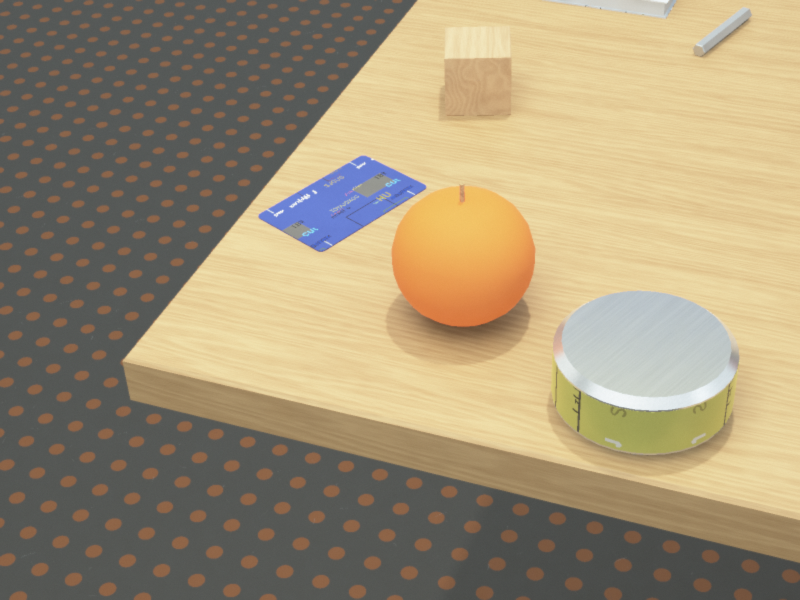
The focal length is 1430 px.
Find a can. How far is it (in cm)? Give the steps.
Pixel: (644, 372)
Opposite edges: (552, 373), (737, 373)
Apparent size = 737 − 552 = 185 px
Actual size ≈ 8.3 cm
Depth = focal length × actual size ÷ apparent size = 1430 × 8.3 ÷ 185 = 64.2 cm
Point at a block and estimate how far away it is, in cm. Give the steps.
Pixel: (477, 71)
Opposite edges: (478, 27), (478, 115)
Apparent size = 115 − 27 = 88 px
Actual size ≈ 5.5 cm
Depth = focal length × actual size ÷ apparent size = 1430 × 5.5 ÷ 88 = 89.4 cm
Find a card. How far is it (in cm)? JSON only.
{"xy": [341, 203], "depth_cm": 81.6}
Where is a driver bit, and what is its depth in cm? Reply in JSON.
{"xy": [722, 32], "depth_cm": 94.7}
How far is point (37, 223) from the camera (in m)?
2.501
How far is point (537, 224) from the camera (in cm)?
79.3
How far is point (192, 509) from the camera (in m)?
1.937
